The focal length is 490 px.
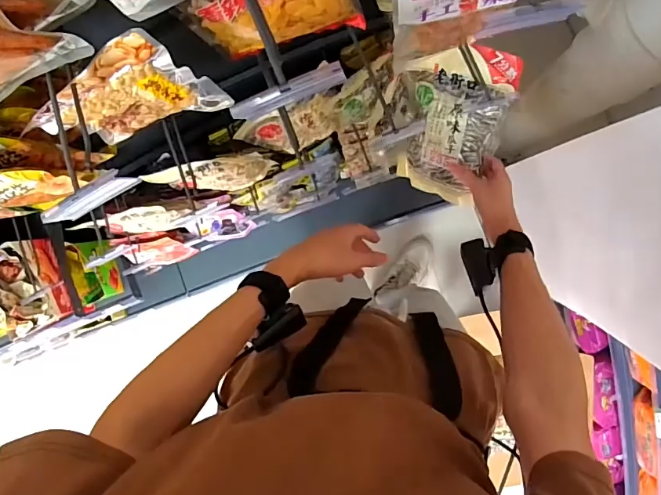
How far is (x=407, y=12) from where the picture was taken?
0.41m

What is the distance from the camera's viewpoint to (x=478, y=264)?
59.3 centimetres

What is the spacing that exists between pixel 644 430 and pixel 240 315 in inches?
38.59

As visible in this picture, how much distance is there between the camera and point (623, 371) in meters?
0.98

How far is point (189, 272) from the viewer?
1378 millimetres

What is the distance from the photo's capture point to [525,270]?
0.53 meters

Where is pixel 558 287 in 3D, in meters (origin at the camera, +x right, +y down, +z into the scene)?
(0.391, 0.055, 0.765)

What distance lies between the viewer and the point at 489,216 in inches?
24.30

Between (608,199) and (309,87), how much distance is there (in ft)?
1.14

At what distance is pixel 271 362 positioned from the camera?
0.53 meters

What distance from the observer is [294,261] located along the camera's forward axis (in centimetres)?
53.6

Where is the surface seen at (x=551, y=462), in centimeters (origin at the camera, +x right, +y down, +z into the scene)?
(17.0, 15.4, 31.1)

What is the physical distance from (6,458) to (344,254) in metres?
0.42

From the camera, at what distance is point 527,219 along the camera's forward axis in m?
0.79

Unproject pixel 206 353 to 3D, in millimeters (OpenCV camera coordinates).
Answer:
(-116, 98, 435)
